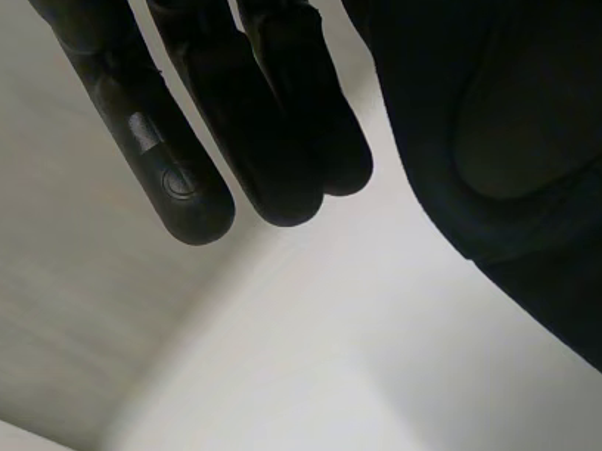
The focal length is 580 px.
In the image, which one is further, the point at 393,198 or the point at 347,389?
the point at 393,198

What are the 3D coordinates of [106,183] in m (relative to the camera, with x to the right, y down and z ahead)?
(-0.196, -0.043, 0.607)

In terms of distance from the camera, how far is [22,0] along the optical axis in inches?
21.53

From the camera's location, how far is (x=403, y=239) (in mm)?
470

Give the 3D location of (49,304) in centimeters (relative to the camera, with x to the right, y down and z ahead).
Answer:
(-25.9, 8.2, 61.9)

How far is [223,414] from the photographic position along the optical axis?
19.84 inches

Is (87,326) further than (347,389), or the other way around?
(87,326)

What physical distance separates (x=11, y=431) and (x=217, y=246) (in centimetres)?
27.9

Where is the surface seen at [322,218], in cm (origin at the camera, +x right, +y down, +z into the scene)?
(2.2, -0.7, 58.9)

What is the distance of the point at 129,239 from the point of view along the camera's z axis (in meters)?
0.626

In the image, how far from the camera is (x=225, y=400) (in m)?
0.517

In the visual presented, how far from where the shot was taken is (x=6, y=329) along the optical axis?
61.3cm

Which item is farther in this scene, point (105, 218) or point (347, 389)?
point (105, 218)

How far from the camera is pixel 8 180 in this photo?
0.580 meters

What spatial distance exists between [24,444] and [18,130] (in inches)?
12.39

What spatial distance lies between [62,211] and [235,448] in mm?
303

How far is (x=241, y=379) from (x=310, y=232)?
16.2cm

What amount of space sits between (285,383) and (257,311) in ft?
0.424

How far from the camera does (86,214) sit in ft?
1.994

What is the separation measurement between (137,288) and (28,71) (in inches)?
9.43

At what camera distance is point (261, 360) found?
50.9cm
